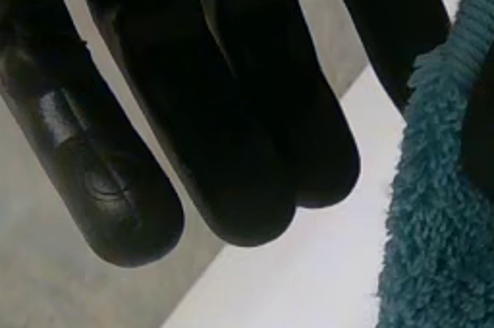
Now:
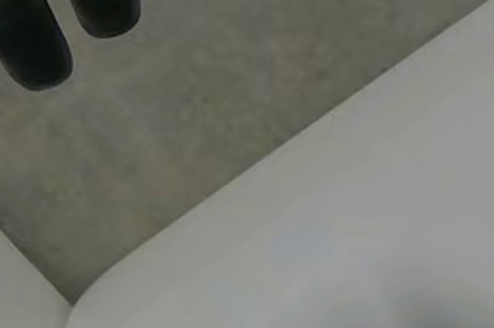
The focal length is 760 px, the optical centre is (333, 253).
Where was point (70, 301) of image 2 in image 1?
out of view
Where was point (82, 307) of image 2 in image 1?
out of view
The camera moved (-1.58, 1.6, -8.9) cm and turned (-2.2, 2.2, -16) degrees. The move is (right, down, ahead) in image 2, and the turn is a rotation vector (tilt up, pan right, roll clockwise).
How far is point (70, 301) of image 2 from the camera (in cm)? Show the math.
Match in image 1: out of view, so can't triangulate
Estimated depth ≈ 66.3 cm
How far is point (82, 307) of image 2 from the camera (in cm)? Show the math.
Match in image 1: out of view, so can't triangulate
Estimated depth ≈ 62.1 cm
